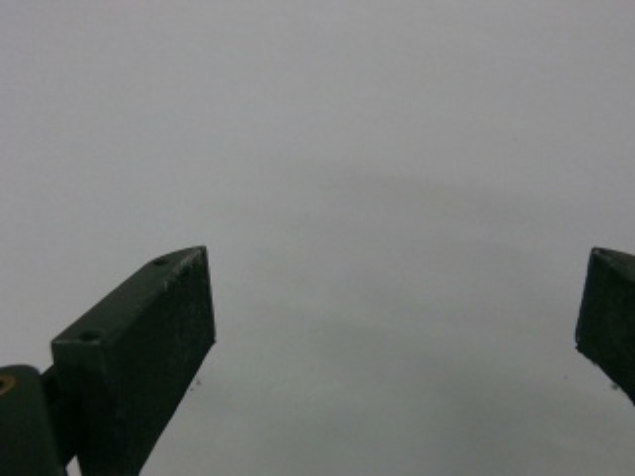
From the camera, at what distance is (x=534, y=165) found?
0.563 feet

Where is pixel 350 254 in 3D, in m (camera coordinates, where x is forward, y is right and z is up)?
(0.151, 0.012, -0.006)

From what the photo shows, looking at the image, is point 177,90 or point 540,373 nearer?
point 540,373

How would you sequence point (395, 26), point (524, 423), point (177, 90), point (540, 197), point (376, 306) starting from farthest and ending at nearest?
point (395, 26) > point (177, 90) > point (540, 197) > point (376, 306) > point (524, 423)

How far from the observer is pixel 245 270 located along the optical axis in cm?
14.9

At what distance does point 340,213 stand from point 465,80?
103 mm

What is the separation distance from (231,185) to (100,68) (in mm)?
108

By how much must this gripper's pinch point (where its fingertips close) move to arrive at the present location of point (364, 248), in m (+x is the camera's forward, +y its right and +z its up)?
(0.041, -0.002, 0.003)

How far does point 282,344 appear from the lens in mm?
134

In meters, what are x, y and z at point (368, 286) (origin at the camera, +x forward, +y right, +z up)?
(0.143, 0.017, -0.016)

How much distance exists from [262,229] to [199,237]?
0.074 ft

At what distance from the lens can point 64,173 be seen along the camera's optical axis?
180 mm

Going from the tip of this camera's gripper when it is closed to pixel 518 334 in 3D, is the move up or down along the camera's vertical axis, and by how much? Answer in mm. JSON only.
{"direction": "down", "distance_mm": 24}

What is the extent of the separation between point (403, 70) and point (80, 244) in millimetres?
162

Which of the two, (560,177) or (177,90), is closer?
(560,177)

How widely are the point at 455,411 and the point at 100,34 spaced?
0.824ft

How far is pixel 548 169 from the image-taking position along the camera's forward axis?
0.170 metres

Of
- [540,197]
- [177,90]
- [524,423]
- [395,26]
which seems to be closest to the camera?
[524,423]

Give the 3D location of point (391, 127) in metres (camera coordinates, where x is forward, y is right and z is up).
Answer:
(0.188, 0.033, 0.049)

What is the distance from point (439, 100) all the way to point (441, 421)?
0.470 feet

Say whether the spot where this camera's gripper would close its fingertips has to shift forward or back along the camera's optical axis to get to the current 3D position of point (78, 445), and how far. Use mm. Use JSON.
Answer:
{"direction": "back", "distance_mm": 50}

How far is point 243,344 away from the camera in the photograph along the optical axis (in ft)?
0.441

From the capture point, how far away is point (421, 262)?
14.8 cm

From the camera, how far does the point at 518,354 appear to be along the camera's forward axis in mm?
127

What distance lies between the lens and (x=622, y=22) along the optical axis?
9.17 inches

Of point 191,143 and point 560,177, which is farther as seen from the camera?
point 191,143

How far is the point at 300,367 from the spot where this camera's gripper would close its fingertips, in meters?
0.044
